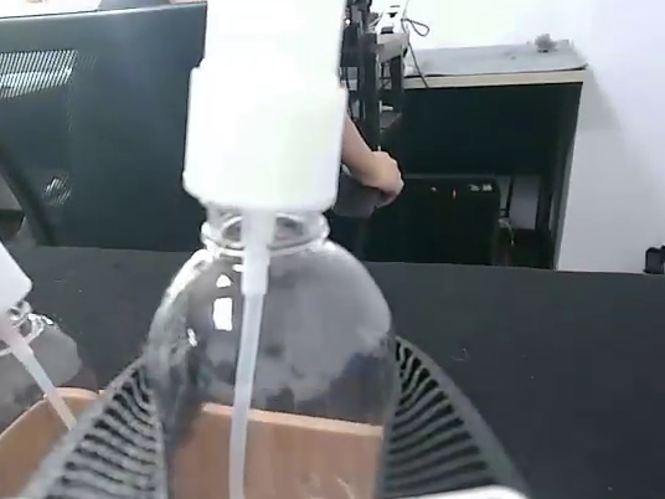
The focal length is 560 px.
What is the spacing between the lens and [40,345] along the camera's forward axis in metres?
0.153

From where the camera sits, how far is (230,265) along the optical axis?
0.098m

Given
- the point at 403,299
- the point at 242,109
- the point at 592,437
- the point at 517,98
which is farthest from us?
the point at 517,98

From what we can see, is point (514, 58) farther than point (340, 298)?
Yes

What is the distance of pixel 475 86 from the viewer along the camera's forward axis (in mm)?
1748

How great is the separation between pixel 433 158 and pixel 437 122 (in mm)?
123

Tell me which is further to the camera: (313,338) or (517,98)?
(517,98)

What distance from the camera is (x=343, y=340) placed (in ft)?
0.337

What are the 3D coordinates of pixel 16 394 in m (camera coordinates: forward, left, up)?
(0.149, 0.085, -0.039)

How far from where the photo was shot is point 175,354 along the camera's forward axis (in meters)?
0.101

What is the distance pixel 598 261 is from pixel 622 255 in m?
0.075

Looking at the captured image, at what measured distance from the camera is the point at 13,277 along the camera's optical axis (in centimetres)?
14.5

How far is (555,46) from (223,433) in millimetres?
2035

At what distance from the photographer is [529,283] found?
1.152ft

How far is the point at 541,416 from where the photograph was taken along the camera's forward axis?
0.824ft

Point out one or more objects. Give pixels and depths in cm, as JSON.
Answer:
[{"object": "bottle", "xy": [272, 353], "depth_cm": 9.7}]

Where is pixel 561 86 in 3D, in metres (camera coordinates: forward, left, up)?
(1.732, -0.688, 0.492)

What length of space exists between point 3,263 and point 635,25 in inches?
73.12
